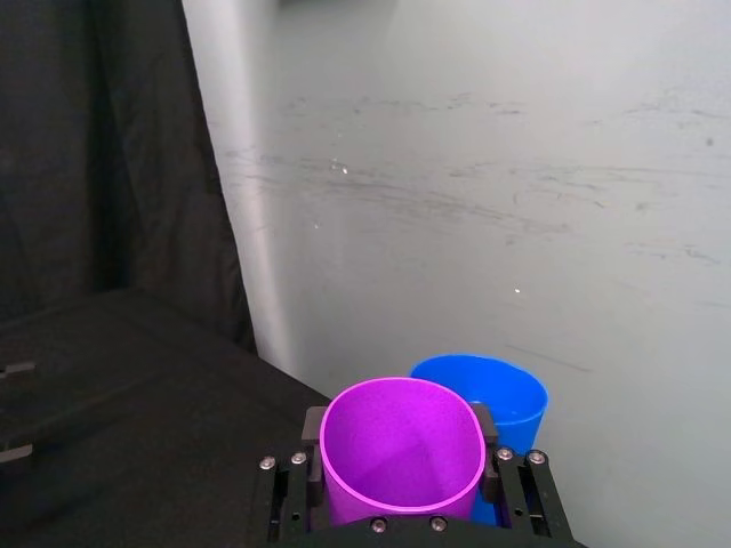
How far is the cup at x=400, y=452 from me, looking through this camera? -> 16.9 centimeters
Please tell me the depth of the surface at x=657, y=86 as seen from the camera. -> 44.8 centimeters
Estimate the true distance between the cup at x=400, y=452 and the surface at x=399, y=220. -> 57.8 centimeters
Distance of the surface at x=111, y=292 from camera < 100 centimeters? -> yes
